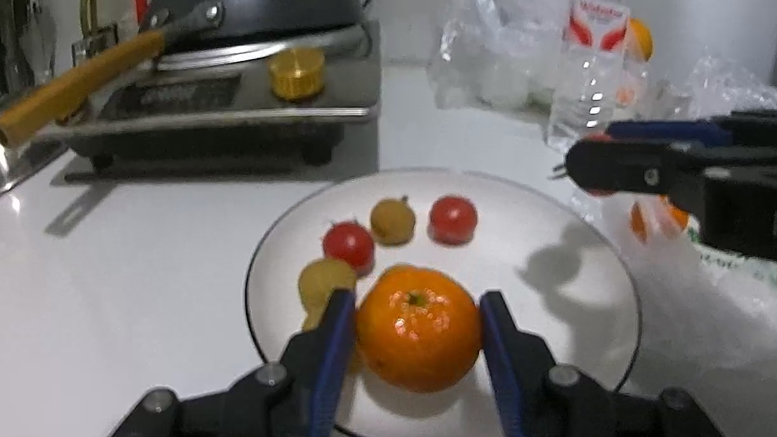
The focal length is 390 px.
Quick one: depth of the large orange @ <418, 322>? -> about 0.104 m
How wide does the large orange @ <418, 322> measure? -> about 0.038 m
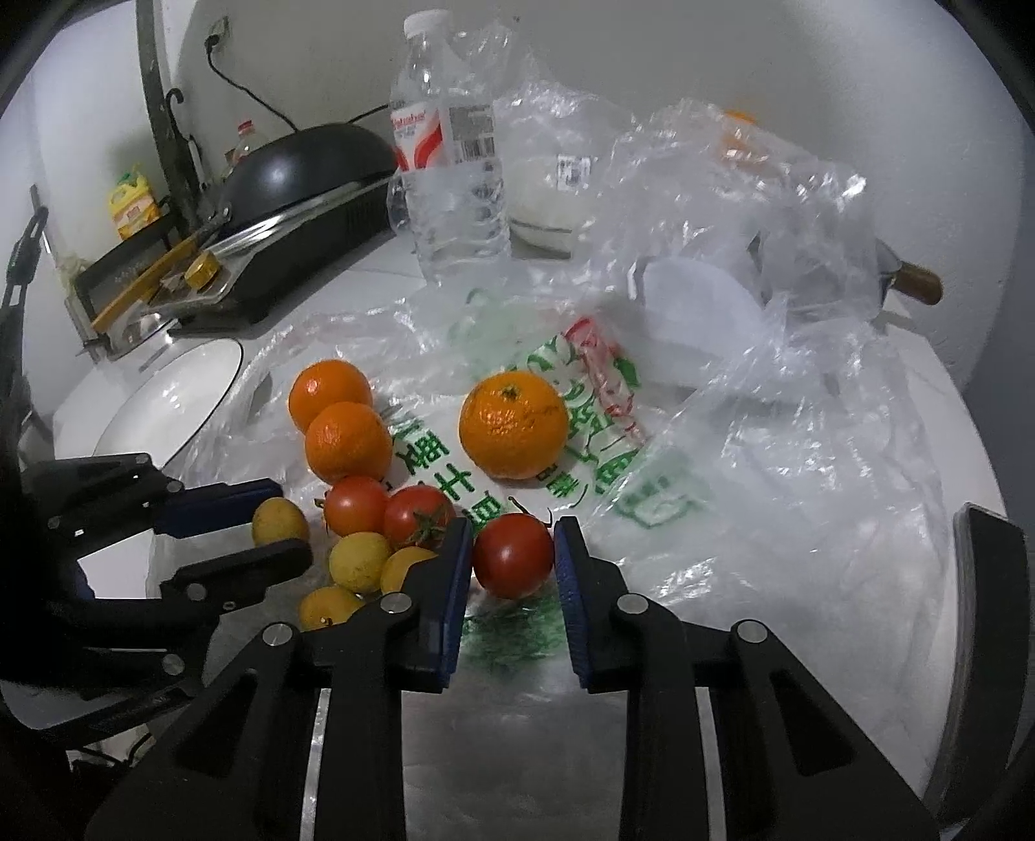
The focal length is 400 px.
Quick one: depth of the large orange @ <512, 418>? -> about 0.148 m
